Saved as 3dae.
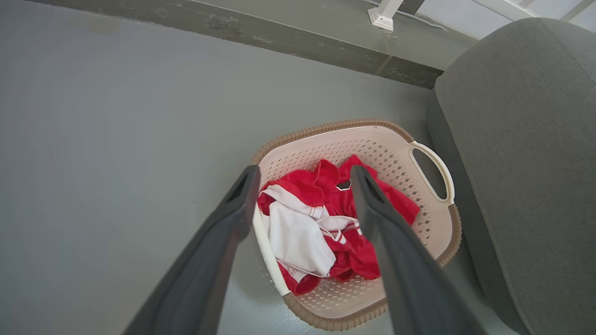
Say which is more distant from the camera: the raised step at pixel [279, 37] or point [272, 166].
raised step at pixel [279, 37]
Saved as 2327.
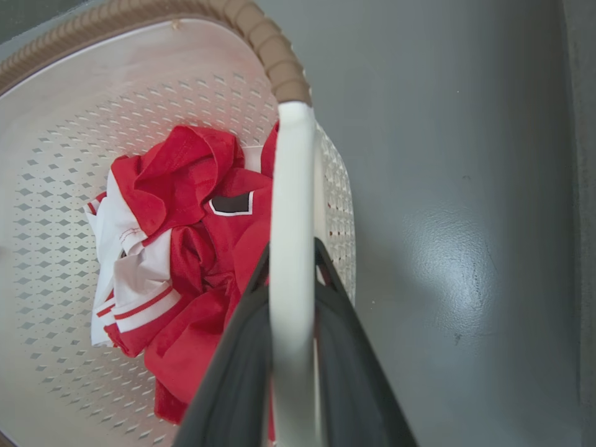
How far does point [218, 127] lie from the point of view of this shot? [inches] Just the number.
8.7
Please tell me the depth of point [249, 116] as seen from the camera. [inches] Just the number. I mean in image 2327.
8.0
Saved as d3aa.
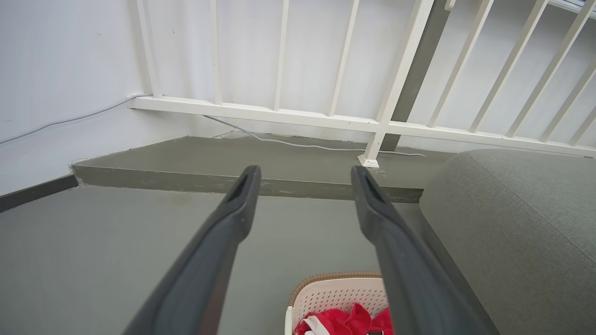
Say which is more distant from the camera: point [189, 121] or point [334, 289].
point [189, 121]
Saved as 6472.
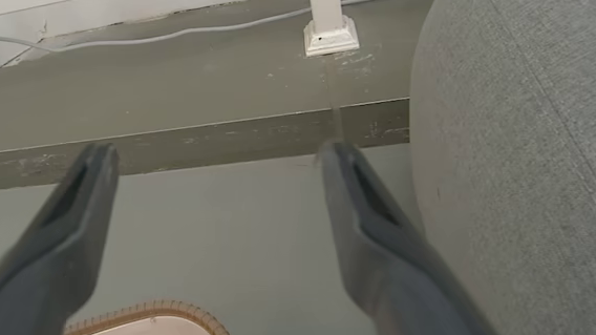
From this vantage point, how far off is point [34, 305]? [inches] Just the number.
2.7
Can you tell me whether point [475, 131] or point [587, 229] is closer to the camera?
point [587, 229]
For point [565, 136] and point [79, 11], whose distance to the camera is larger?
point [79, 11]
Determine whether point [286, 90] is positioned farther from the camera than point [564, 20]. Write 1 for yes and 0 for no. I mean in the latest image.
1
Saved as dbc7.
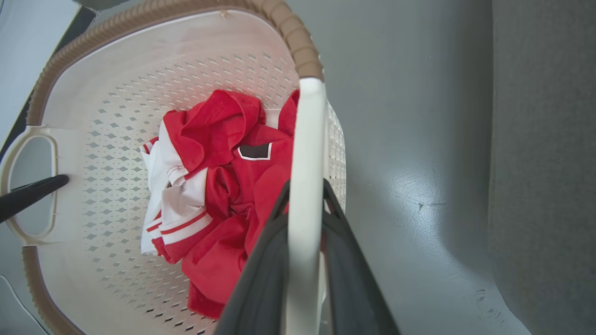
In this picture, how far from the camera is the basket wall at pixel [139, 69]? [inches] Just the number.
8.0
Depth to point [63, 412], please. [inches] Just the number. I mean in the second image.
8.1
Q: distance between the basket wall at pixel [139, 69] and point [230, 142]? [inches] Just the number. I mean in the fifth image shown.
4.0
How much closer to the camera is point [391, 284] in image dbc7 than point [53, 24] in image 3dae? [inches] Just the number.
2.9
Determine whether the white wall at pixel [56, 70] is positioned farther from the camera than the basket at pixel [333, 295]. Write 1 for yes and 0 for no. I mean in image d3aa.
1
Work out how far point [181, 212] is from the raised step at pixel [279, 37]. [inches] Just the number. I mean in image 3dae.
17.3
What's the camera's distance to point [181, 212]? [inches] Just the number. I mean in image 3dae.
13.7
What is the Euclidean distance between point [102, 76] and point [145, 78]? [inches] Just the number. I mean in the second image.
1.0
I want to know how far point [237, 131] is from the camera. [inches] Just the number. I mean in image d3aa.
39.2
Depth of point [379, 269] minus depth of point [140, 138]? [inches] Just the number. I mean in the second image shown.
3.0
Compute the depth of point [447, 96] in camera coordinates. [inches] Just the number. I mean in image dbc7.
13.8
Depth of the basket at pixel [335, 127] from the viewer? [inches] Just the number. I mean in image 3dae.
13.0
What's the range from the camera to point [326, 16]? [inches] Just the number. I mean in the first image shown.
23.1
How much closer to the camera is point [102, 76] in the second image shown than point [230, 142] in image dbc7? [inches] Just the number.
2.0
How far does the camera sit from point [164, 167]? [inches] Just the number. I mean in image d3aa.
28.6
